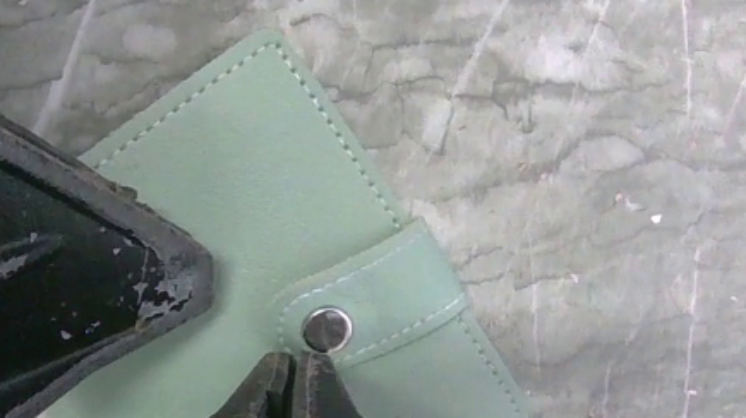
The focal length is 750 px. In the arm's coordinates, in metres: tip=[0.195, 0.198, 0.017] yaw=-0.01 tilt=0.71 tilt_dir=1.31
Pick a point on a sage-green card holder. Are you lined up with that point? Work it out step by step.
Sage-green card holder: pixel (242, 161)
Spot straight below the gripper: (285, 357)
Offset right in the picture ≈ -0.008 m
Offset up in the picture ≈ 0.042 m
Picture right, in the arm's axes = (cos(yaw), sin(yaw)) = (cos(-0.01), sin(-0.01)) = (1.000, -0.010)
Picture up, in the arm's axes = (-sin(yaw), cos(yaw)) = (0.010, 1.000)
Move = offset right * picture right + offset up * picture up = -0.008 * (1.000, -0.010) + 0.042 * (0.010, 1.000) = (-0.008, 0.042) m
Target = tip + move = (0.195, 0.198) + (-0.008, 0.042) = (0.187, 0.240) m
Distance to move = sqrt((-0.008)^2 + 0.042^2) = 0.043 m
Lined up (within 0.02 m)? 0.043 >= 0.02, so no
